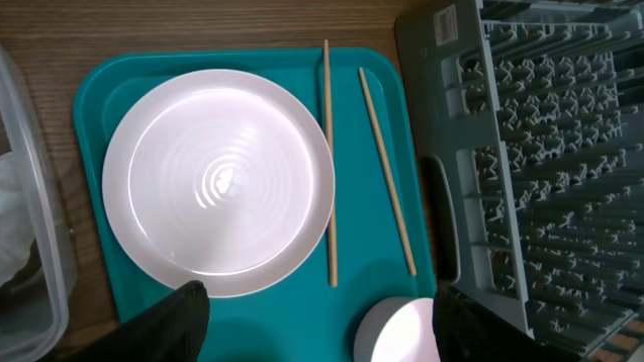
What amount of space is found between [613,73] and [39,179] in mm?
789

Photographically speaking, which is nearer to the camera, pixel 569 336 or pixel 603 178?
pixel 569 336

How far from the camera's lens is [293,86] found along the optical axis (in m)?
0.32

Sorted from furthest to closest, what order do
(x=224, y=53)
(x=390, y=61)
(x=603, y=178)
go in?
(x=603, y=178) > (x=390, y=61) > (x=224, y=53)

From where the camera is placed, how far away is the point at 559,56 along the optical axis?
0.51 metres

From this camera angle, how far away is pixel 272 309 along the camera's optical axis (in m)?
0.30

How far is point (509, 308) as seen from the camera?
0.33m

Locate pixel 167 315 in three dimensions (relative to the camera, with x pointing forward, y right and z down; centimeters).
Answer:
(7.5, -3.6, 3.1)

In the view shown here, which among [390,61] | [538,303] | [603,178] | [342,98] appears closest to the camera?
[342,98]

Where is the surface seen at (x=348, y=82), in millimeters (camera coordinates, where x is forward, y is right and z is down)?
(351, 28, -105)

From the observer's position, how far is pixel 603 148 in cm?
54.8

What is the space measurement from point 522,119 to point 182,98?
17.45 inches

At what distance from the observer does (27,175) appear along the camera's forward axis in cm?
15.6

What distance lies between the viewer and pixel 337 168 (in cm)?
34.1

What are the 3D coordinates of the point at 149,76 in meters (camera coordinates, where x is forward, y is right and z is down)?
(0.265, -0.140, -0.085)

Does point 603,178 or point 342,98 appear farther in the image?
point 603,178

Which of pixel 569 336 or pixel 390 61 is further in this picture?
pixel 569 336

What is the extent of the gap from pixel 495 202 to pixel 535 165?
206mm

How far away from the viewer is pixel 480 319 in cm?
7.4

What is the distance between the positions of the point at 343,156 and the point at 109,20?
0.23 meters

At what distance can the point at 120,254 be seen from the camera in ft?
0.81

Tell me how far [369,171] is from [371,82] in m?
0.10

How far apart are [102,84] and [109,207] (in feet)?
0.31
